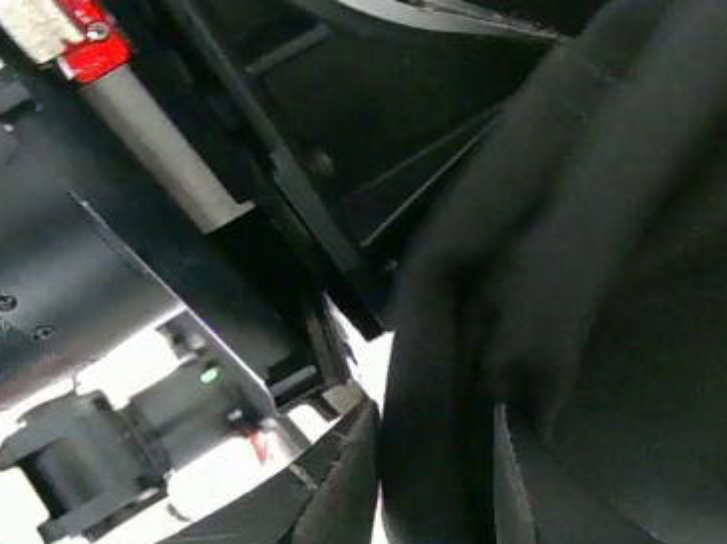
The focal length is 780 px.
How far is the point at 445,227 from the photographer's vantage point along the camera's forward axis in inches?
5.44

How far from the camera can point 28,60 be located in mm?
108

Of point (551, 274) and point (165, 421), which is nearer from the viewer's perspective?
point (551, 274)

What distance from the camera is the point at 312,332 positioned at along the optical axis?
0.487ft

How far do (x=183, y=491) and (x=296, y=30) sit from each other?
0.439 meters

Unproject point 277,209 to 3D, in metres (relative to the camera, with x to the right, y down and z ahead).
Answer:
(-0.014, -0.010, 0.136)

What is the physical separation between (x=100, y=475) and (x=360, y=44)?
39.4 cm

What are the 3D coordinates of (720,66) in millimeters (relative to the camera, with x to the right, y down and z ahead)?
(57, -33, 120)

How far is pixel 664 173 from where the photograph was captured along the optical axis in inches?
5.00

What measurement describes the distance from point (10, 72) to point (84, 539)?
16.06 inches

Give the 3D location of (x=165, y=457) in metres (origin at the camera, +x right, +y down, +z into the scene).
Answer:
(-0.122, 0.116, 0.500)

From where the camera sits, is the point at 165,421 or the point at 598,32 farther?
the point at 165,421

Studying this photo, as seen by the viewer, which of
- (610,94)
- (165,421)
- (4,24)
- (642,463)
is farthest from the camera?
(165,421)

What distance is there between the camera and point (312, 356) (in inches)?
5.78

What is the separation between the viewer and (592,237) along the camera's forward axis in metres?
0.129

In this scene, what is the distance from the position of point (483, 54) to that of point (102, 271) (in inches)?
2.99

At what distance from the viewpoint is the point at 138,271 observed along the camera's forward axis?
0.136m

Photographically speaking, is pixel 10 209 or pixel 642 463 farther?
pixel 642 463

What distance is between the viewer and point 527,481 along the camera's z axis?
99mm

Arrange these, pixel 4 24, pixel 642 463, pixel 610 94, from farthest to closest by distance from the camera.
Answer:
pixel 642 463
pixel 610 94
pixel 4 24

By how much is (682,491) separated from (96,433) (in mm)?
391

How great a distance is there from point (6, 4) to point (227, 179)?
3.6cm

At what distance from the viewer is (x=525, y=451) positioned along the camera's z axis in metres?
0.111
